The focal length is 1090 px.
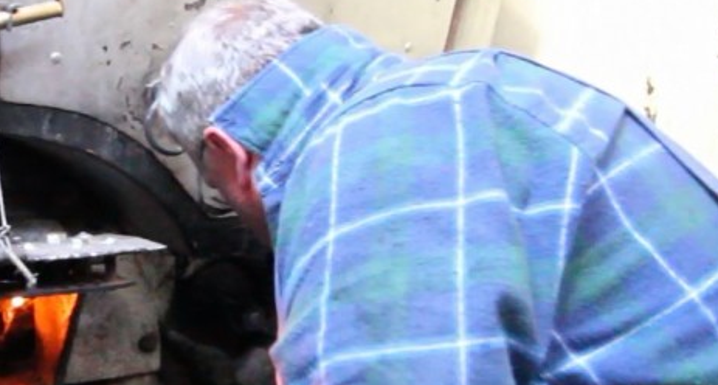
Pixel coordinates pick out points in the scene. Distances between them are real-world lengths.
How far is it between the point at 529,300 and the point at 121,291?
1.51 metres

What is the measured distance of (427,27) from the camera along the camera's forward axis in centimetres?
215

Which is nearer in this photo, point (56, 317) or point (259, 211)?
point (259, 211)

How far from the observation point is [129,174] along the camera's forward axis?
1.87 meters

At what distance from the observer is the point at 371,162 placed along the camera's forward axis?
0.83m

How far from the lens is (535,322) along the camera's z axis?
0.81m

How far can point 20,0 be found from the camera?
165cm

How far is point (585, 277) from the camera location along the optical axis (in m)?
0.86

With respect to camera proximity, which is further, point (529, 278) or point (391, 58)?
point (391, 58)

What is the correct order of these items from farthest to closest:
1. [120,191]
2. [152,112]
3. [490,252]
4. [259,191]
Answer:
[120,191]
[152,112]
[259,191]
[490,252]

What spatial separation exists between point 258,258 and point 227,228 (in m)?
0.12

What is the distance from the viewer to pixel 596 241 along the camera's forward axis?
0.86 metres

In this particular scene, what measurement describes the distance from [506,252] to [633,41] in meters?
1.72

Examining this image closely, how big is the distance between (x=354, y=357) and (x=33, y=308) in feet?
4.78

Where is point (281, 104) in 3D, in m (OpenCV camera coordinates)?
(-0.07, -0.08, 1.00)

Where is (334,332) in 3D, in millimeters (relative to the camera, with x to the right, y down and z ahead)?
(-18, 102, 790)

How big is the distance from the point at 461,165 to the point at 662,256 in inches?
7.3

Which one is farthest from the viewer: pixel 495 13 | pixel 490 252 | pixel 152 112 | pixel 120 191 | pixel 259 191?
pixel 495 13

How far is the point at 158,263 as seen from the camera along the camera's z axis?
220 centimetres

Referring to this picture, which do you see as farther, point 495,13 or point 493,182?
point 495,13

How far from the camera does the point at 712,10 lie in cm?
223

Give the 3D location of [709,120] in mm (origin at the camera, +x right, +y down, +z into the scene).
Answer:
(710, -145, 2246)

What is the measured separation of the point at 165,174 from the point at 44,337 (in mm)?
433
